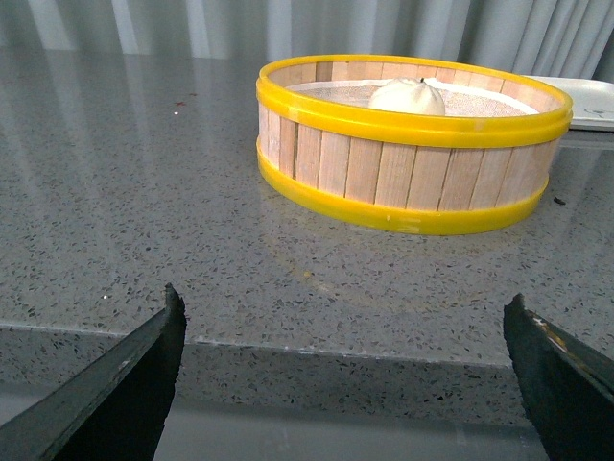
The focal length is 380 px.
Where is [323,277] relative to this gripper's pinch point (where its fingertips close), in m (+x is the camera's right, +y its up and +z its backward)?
(-0.001, 0.002, -0.083)

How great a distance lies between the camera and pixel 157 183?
26.2 cm

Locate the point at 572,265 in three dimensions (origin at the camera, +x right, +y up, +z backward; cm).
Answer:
(14.1, -1.6, -20.2)

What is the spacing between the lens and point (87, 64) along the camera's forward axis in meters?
0.629

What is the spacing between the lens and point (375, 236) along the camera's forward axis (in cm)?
21.6

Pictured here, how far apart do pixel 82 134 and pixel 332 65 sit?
235 mm

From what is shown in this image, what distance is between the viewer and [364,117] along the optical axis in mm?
194

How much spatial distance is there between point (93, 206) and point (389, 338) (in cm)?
19.1

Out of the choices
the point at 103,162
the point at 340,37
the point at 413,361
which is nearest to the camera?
the point at 413,361

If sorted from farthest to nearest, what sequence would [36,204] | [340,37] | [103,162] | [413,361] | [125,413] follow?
[340,37], [103,162], [36,204], [413,361], [125,413]

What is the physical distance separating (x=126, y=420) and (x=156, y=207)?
17.8 cm

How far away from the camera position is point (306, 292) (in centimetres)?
17.5

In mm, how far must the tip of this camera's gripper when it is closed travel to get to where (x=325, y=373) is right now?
59

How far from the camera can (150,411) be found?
82mm

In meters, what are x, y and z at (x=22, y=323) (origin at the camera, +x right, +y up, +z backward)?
(-0.114, -0.035, -0.152)

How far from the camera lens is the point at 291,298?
17.1 centimetres

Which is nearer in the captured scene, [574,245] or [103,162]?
[574,245]

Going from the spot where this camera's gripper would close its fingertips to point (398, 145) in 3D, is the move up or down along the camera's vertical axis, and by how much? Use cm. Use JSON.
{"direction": "up", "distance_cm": 6.7}

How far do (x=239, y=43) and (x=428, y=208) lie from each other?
0.642 metres

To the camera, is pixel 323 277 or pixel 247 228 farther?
pixel 247 228

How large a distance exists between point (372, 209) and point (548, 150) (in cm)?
10.6

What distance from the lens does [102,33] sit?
2.372ft

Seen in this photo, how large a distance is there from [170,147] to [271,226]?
6.07 inches

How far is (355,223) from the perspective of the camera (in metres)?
0.226

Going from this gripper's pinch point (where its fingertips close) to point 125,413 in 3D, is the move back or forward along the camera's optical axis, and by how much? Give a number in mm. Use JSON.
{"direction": "back", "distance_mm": 29}

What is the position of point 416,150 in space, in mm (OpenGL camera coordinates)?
(56, 43, -194)

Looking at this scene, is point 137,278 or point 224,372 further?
point 137,278
